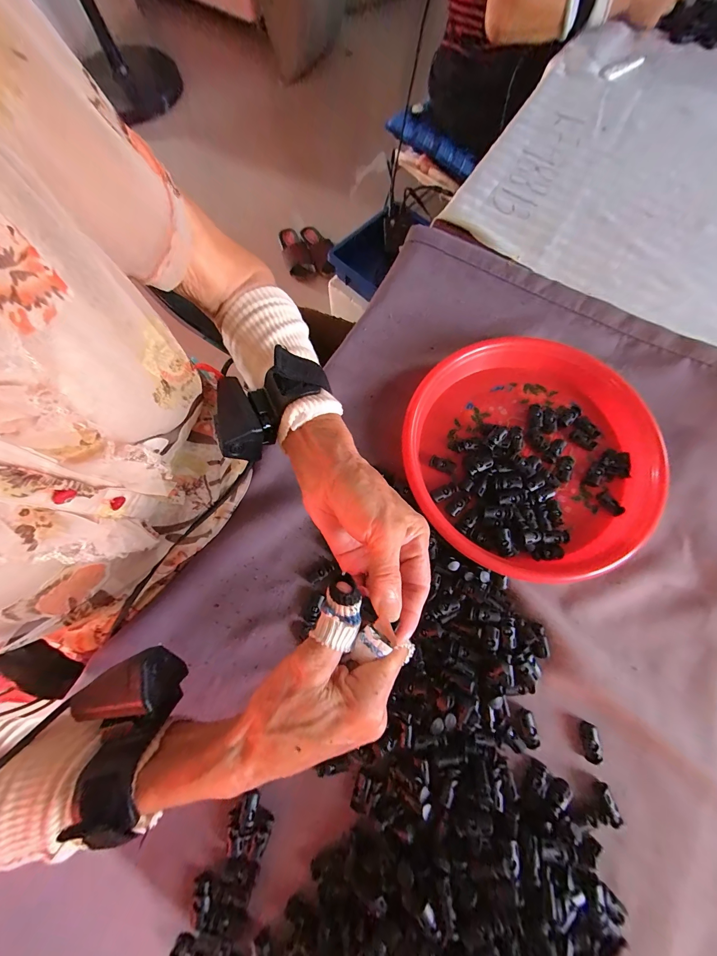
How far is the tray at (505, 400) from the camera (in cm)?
34.3
